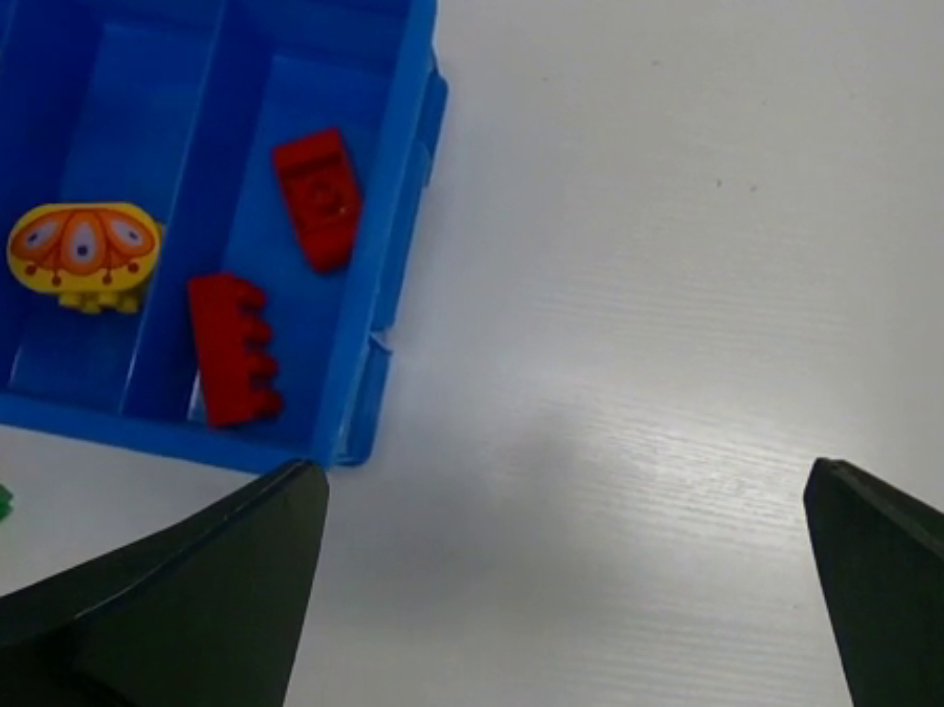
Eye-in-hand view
1. Is more or less of the red lego at (236, 361) found on the photo's left half than on its right half?
more
2. A crop window starts centred on the image; to move it farther from the red lego at (236, 361), should it slide left or right?
right
